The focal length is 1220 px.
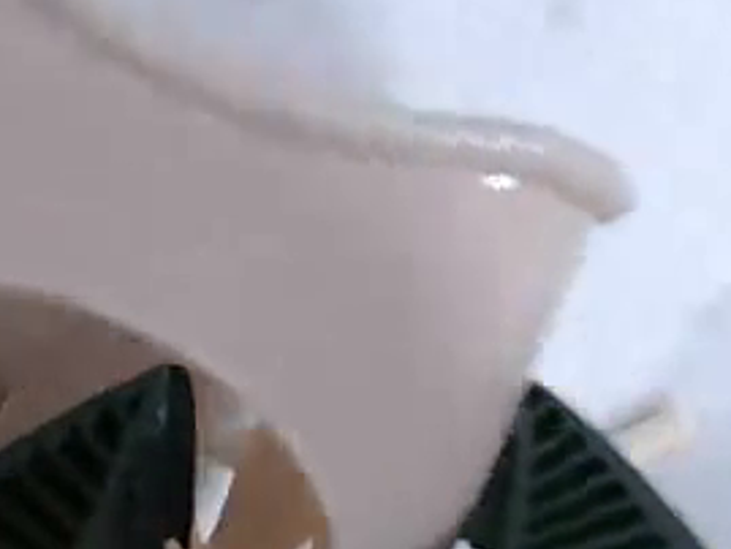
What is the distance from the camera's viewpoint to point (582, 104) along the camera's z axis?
16.8cm

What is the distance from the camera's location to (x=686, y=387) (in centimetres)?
17.7

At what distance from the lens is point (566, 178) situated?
165mm

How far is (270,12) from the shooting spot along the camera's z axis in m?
0.159

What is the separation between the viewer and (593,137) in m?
0.169

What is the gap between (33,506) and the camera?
0.107 m

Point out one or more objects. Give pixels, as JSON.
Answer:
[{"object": "basket wall", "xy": [267, 118]}]

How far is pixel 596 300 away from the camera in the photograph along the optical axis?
0.566 ft

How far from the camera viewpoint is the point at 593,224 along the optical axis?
0.542ft
